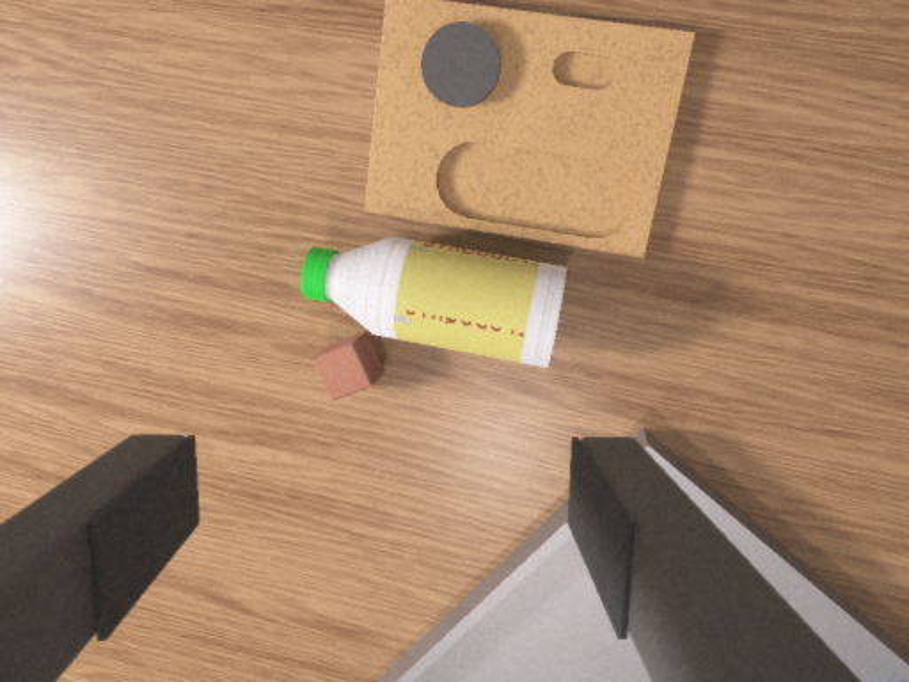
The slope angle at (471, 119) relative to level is 0°.
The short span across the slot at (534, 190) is 1.6 in.
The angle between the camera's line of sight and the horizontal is 71°.
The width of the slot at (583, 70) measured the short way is 0.6 in.
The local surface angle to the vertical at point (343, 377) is 90°.
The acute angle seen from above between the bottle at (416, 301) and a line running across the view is 8°.
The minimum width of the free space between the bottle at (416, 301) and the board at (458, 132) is 0.5 in.
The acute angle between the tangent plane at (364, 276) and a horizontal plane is 34°.
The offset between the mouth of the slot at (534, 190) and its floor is 0.2 in.
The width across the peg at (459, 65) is 1.6 in.
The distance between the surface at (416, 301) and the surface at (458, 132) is 3.8 in.
